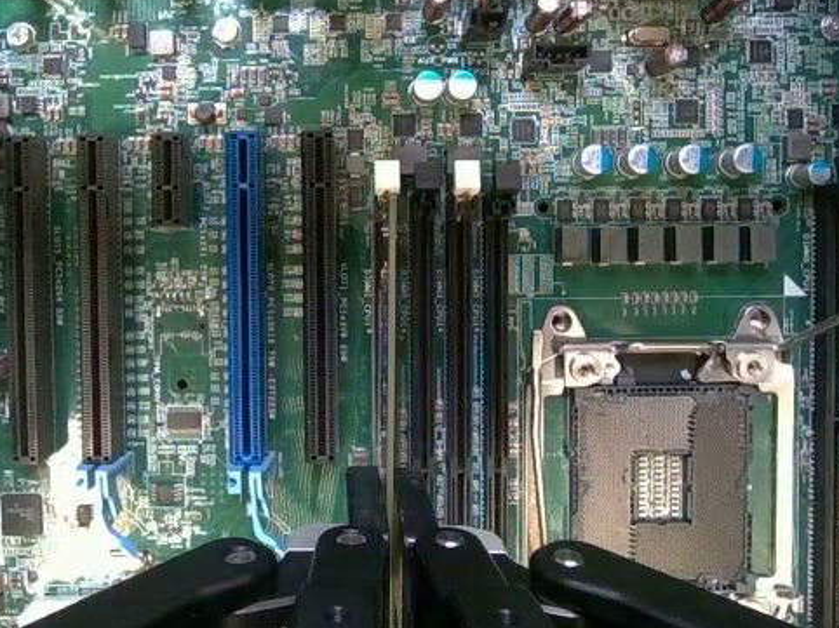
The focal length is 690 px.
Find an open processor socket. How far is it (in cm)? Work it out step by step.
Position in the image: (665, 463)
Opposite edges: (533, 464), (794, 459)
Apparent size = √((794 - 533)² + (464 - 459)²) = 261 px
Physical size ≈ 7.5 cm
Depth = focal length · physical size / apparent size = 690 · 7.5 / 261 = 19.8 cm
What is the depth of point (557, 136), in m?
0.19
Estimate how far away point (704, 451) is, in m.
0.19
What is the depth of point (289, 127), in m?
0.19
